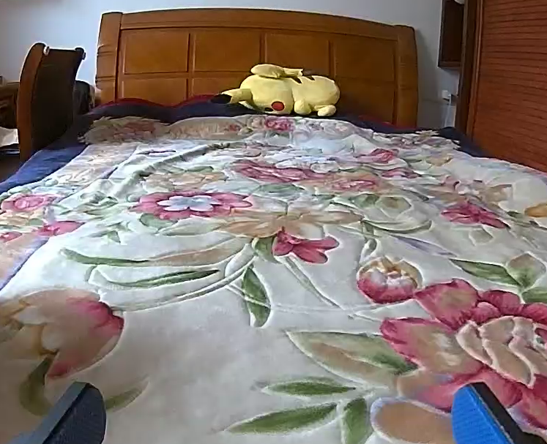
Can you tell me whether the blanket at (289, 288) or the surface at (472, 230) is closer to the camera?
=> The blanket at (289, 288)
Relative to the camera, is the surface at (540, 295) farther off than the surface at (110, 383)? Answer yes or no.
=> Yes
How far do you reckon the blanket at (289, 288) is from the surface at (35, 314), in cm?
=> 26.2 cm
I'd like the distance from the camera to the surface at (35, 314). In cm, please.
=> 38.6 cm
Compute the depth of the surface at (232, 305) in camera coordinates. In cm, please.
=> 43.0 cm
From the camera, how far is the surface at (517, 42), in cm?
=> 130.4 cm
